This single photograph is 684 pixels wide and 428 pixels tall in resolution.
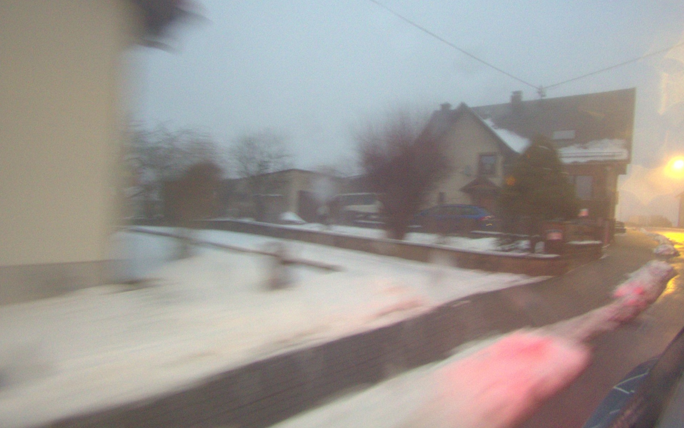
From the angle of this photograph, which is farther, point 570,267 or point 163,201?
point 570,267

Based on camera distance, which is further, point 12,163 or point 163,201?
point 163,201

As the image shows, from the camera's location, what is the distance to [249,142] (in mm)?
12703

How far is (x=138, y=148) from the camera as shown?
5.09 m

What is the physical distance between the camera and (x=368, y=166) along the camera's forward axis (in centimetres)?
986

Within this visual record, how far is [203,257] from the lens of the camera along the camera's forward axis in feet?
22.3

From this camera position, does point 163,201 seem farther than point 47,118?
Yes

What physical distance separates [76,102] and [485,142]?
836 inches

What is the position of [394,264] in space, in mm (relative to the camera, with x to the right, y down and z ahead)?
(1132, 1055, 7771)

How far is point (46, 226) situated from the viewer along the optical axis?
4.37 metres

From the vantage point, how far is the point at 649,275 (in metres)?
7.98

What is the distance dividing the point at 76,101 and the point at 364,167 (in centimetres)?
668

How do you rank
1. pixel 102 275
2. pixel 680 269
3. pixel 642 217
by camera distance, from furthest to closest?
pixel 642 217
pixel 680 269
pixel 102 275

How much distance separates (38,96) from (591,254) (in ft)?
41.2

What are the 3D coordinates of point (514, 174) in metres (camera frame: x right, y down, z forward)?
(4.40, -0.96, 9.14)

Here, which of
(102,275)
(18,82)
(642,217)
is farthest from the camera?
(642,217)

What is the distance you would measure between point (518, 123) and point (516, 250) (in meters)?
17.3

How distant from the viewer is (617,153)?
58.6 feet

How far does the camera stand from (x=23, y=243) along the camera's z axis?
166 inches

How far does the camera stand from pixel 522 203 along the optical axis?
8.75 meters

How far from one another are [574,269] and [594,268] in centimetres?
82

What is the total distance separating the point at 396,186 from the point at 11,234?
297 inches

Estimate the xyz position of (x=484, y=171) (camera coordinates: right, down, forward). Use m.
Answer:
(8.69, -2.45, 21.77)
